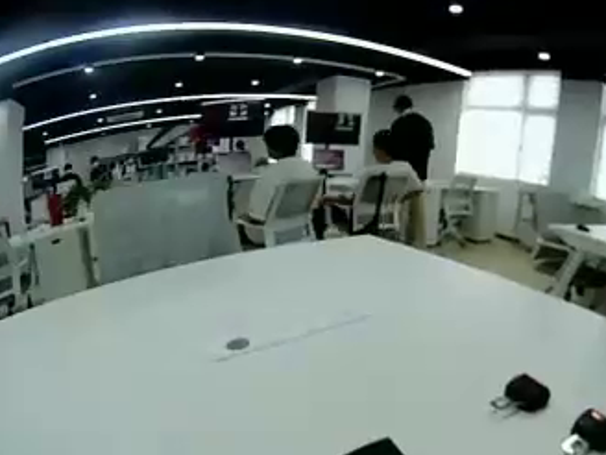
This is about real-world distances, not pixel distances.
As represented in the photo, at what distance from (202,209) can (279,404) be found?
936 millimetres

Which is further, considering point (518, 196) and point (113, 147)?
point (113, 147)

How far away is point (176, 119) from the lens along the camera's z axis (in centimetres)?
642.3

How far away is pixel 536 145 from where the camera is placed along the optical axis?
434.2cm

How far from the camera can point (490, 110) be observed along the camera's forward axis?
16.349 ft

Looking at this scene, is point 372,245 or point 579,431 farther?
point 372,245

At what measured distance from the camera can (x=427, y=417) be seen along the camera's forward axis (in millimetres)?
391

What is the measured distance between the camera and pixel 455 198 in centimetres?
450.5

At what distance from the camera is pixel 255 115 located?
3.70 m

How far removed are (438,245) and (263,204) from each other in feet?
8.18

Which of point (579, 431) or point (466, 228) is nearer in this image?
point (579, 431)

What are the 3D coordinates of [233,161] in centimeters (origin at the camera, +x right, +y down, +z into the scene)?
(-68.4, -65.2, 374.4)

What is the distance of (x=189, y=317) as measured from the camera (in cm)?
72.5

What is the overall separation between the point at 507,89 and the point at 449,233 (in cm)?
231.5

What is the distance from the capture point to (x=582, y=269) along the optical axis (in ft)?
6.90

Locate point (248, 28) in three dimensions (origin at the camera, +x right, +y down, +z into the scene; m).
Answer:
(-0.782, -2.374, 4.216)

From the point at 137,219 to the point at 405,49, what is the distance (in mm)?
4875

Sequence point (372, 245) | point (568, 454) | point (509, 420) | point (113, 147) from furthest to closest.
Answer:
point (113, 147) > point (372, 245) > point (509, 420) > point (568, 454)

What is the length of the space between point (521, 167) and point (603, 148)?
3.767ft

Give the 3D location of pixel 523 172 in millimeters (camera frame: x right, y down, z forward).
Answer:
(2741, -852, 4485)

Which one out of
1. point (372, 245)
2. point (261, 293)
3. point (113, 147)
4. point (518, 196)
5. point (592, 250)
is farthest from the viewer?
point (113, 147)

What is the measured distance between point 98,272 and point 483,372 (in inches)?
42.94

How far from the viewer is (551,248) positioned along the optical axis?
216.0 cm
